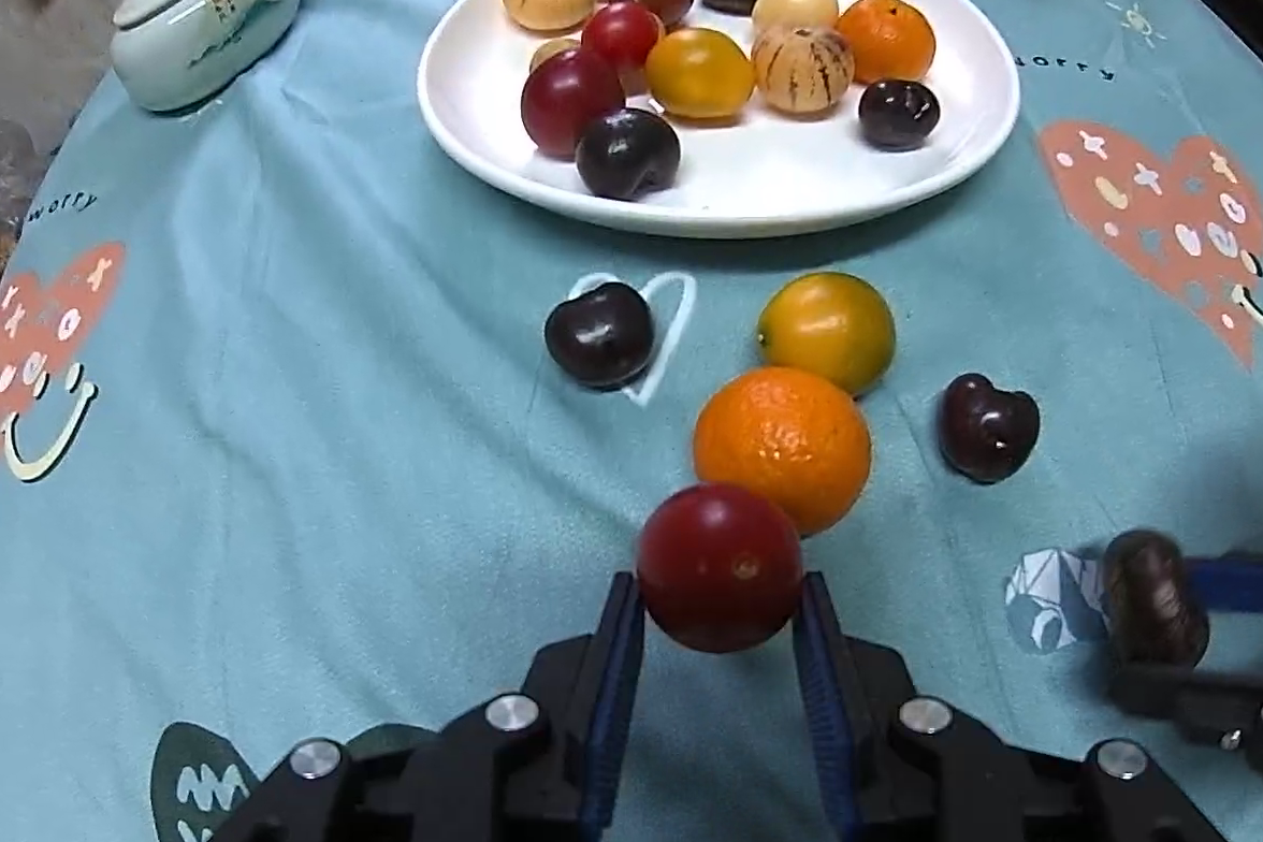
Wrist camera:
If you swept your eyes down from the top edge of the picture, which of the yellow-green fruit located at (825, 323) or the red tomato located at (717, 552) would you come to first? the yellow-green fruit
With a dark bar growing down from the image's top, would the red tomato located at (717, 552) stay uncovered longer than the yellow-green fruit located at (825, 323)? yes
